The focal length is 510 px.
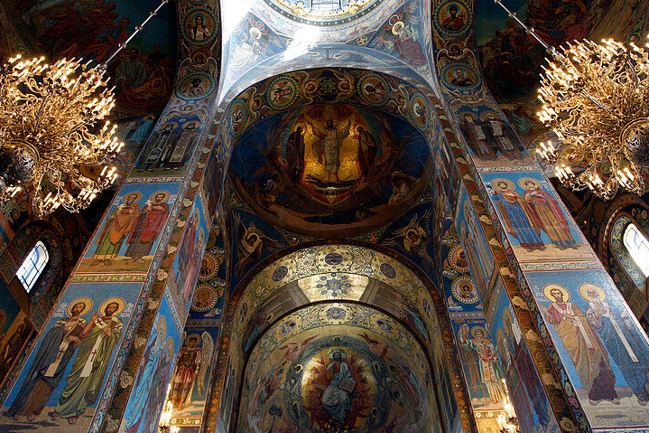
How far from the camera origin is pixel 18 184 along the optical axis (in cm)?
679

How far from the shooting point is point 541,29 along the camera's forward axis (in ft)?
39.1

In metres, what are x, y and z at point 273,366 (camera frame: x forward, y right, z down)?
(15.88, -1.57, 4.57)

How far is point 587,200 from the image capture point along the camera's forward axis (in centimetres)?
1196

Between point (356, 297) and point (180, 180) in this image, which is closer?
point (180, 180)

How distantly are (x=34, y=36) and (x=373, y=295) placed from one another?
10815mm

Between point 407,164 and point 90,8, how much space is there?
8624 millimetres

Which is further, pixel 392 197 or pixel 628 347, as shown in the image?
pixel 392 197

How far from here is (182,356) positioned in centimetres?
1198

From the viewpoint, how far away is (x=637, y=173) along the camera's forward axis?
22.6 feet

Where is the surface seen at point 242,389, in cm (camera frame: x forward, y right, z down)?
(1370, -216, 452)

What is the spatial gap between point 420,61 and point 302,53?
9.58 feet

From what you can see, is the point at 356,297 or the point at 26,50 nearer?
the point at 26,50

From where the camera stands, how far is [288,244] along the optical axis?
46.6 feet

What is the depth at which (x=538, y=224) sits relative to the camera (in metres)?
8.21

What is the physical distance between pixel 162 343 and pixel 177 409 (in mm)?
4420

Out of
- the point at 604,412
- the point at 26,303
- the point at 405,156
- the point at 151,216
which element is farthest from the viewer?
the point at 405,156

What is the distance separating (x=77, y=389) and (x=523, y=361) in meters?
5.77

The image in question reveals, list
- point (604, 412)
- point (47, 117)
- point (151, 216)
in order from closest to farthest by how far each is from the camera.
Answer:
point (604, 412) → point (47, 117) → point (151, 216)

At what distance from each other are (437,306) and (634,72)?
756 cm

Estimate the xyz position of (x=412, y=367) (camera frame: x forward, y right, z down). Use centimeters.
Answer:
(1522, 258, 441)

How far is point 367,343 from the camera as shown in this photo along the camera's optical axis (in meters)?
16.5

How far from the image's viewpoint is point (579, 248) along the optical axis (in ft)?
25.5
